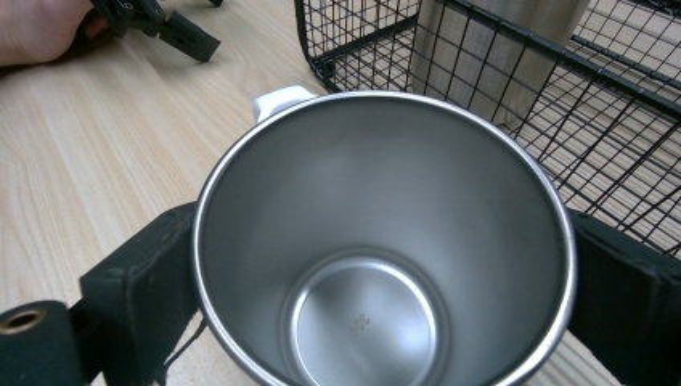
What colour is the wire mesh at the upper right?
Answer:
Black
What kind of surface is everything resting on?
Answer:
A light wood-grain tabletop
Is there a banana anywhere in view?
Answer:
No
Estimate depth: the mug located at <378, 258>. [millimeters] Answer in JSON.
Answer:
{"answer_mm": 123}
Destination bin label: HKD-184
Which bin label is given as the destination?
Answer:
The destination bin label is HKD-184.
